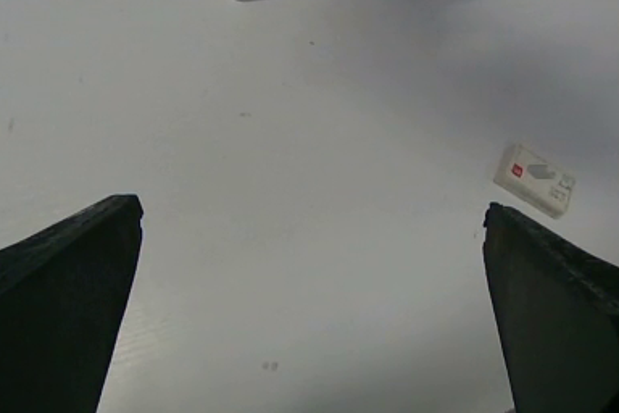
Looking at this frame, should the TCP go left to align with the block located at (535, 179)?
No
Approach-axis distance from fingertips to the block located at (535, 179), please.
186 mm along the approach axis.
